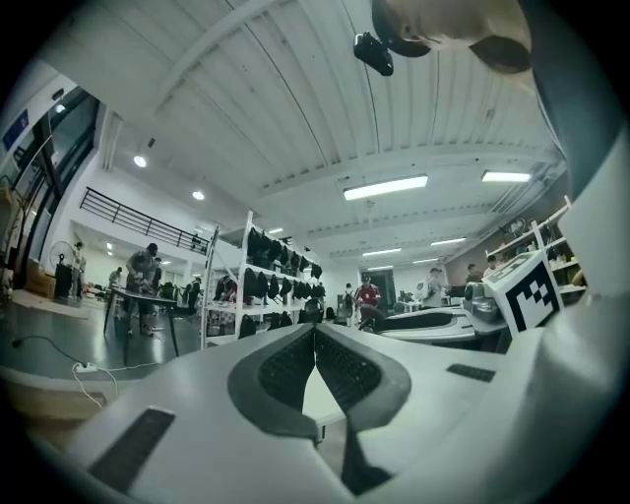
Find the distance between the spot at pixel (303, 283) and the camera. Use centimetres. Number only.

229.3

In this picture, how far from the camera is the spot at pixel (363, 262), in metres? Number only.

5.529

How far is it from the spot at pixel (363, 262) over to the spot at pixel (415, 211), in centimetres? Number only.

285.8

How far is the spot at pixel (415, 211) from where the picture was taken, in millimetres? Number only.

3076

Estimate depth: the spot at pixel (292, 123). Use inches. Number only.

53.7

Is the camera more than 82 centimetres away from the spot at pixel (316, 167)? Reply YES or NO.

YES

